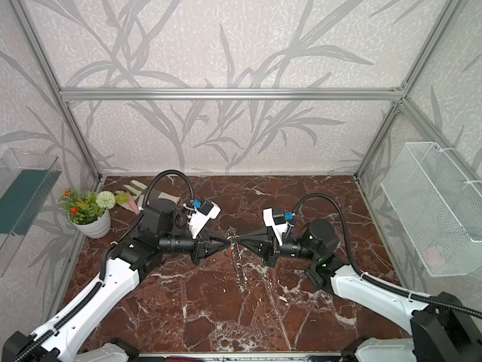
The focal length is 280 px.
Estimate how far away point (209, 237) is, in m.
0.651
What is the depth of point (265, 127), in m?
1.114
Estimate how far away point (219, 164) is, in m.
1.245
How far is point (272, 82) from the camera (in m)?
0.968
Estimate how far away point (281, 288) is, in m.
0.907
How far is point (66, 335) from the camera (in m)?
0.417
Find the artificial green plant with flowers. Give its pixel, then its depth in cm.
(85, 207), 88.4 cm
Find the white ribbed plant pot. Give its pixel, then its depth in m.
(99, 228), 0.978 m
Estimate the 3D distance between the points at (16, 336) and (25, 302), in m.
0.513
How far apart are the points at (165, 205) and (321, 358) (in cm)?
61.5
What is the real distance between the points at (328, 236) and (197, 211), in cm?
29.4
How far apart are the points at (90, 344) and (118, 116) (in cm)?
78.2
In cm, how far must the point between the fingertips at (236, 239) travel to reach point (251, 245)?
4.2
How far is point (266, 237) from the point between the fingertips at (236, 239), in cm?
7.8
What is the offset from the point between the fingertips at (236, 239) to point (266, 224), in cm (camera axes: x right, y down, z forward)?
6.3, -4.4, -6.7
